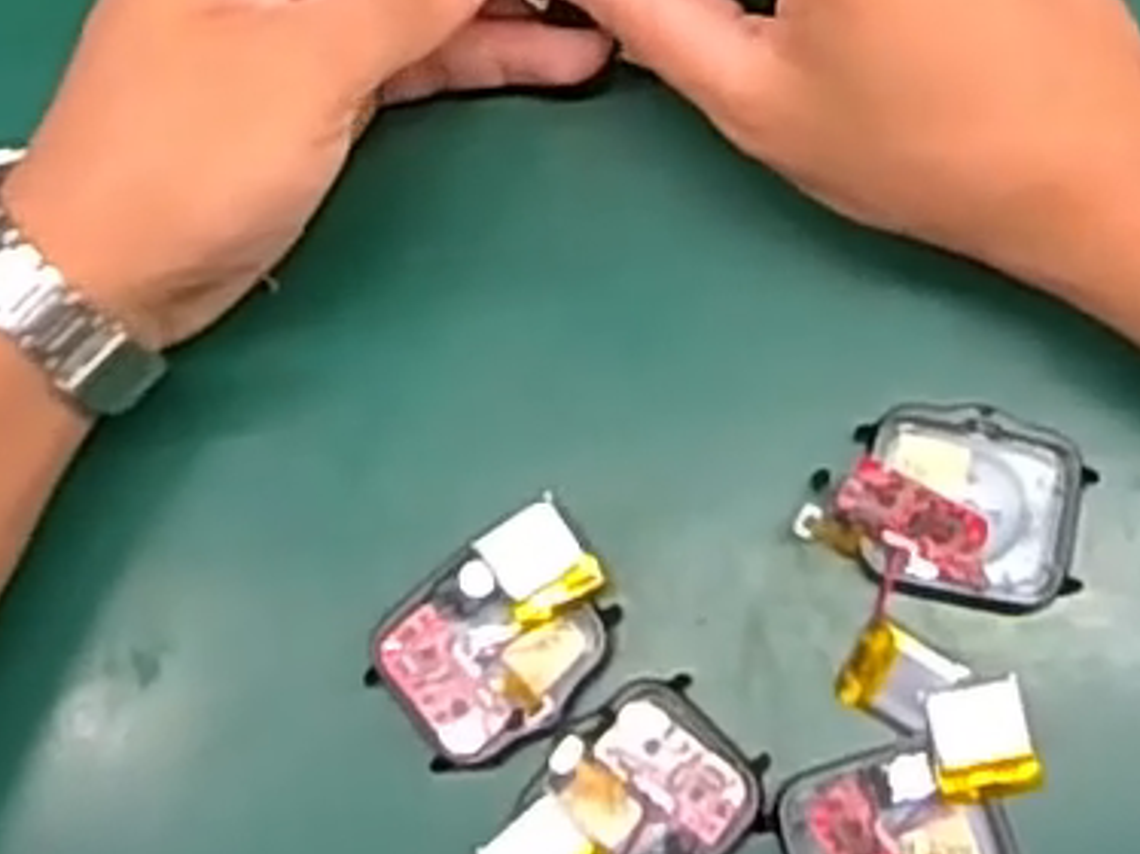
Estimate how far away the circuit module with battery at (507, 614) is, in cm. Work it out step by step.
Edge pixels: (405, 713), (602, 564)
Real span ≈ 5.1 cm
Apparent span = √((602 - 405)² + (713 - 564)²) = 247 px
Focal length ≈ 1790 px
Distance = focal length · real span / apparent span = 1790 · 5.1 / 247 = 37.0 cm
